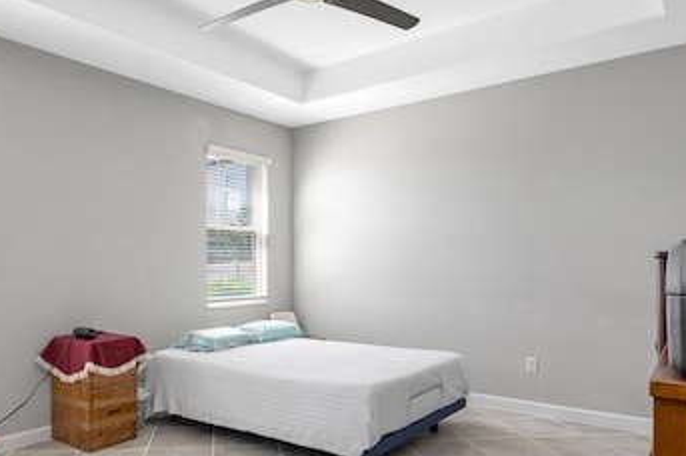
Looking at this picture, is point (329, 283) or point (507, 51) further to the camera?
point (329, 283)

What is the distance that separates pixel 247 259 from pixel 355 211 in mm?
1150

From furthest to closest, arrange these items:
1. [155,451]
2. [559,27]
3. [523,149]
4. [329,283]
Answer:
1. [329,283]
2. [523,149]
3. [559,27]
4. [155,451]

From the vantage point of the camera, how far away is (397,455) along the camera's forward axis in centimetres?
337

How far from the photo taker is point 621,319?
410cm

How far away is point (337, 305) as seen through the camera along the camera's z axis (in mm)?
5373

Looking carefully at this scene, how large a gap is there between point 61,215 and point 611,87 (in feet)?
13.1

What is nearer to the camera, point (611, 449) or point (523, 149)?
point (611, 449)

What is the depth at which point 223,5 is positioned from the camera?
11.9 ft

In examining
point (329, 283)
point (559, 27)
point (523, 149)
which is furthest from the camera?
point (329, 283)

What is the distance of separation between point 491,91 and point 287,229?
2.29 metres

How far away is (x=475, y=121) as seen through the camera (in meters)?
4.77

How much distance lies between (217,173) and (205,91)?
0.77 metres

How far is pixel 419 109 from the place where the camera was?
198 inches

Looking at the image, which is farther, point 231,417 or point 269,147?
point 269,147

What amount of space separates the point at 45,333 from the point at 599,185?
4057 mm

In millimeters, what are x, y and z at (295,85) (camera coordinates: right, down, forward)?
(-456, -1229, 4834)

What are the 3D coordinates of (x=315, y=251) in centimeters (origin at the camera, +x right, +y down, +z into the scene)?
(-32, 25, 556)

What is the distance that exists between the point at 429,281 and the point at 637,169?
1.70 metres

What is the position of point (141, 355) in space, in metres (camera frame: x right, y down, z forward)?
(-1.39, 0.87, 3.48)

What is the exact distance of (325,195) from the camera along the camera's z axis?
5.53m

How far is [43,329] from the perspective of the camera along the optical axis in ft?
11.0

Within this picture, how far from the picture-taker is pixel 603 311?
4.17 m
